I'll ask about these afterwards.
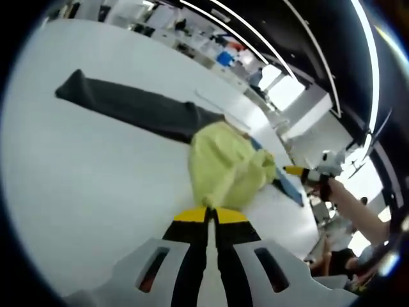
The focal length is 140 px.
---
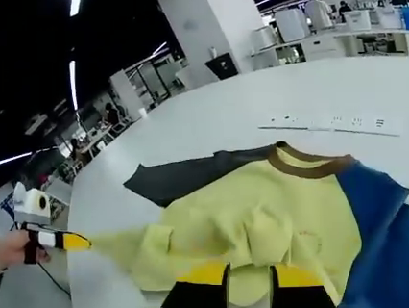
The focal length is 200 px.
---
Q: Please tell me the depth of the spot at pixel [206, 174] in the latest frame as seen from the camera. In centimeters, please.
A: 37.6
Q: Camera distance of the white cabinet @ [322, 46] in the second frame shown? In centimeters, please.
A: 166.8
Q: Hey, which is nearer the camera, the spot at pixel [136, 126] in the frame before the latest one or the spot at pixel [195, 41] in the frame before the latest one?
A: spot at pixel [136, 126] in the frame before the latest one
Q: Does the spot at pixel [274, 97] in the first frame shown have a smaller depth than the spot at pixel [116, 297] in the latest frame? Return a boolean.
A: False
